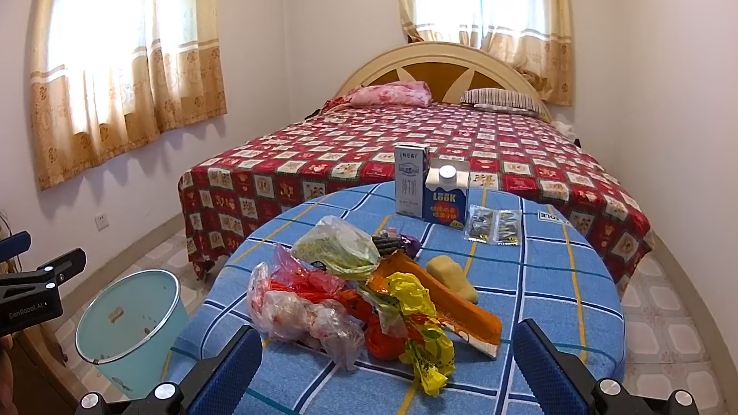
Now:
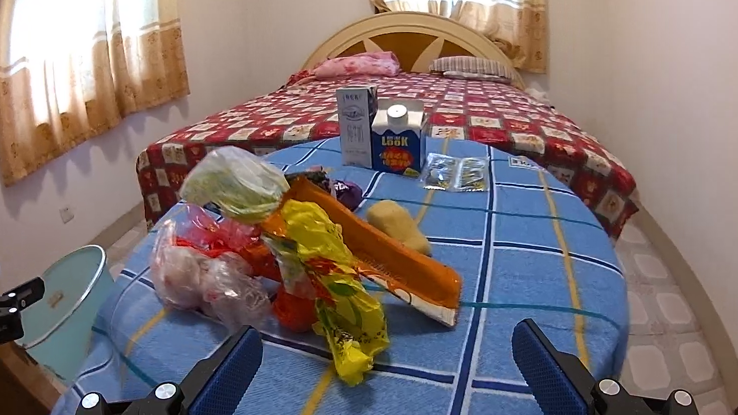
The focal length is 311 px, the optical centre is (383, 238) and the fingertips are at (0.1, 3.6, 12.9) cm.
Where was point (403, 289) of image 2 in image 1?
[463, 331]
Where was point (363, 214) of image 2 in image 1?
[424, 266]
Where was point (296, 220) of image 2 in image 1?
[402, 287]
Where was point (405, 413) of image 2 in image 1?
out of view
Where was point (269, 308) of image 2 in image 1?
[363, 343]
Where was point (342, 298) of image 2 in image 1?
[431, 340]
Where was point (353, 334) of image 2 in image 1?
[433, 363]
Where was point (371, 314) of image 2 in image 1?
[447, 349]
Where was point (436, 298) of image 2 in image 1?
[485, 337]
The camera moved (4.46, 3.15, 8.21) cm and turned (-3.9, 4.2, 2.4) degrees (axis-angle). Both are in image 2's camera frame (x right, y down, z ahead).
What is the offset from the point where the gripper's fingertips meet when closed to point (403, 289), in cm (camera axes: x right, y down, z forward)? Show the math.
Match in image 1: (463, 331)
Lens distortion: too large to triangulate
Depth ≈ 20.2 cm
Right of the camera = (x - centre x) × depth / focal length = (403 - 383) × 20.2 / 311 = 1.3 cm
Down from the camera = (y - centre y) × depth / focal length = (289 - 238) × 20.2 / 311 = 3.3 cm
Offset = (right, down, depth) - fingertips = (1.3, 3.3, 20.2) - (0.1, 3.6, 12.9) = (1.2, -0.3, 7.3) cm
Is that point where the fingertips would close? no
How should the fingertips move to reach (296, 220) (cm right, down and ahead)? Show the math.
Match in image 1: (402, 287)
Lens distortion: small
Corrected for the turn = (402, 287) rotated by (3.9, -4.2, -2.4) degrees = (381, 265)
Shift in x = 381 - 296 = 85 px
Pixels from centre = 381 - 383 = -2 px
Depth = (focal length × move right - pixels from centre × move ahead) / shift = (311 × 4.46 - (-2) × 8.21) / 85 = (1387.06 - (-16.42)) / 85 = 1403.48 / 85 = 16.5 cm
Right of the camera ≈ -4.8 cm
Down from the camera ≈ -1.0 cm
Offset = (right, down, depth) - fingertips = (-4.8, -1.0, 16.5) - (0.1, 3.6, 12.9) = (-4.9, -4.6, 3.6) cm
Is that point where the fingertips would close? no
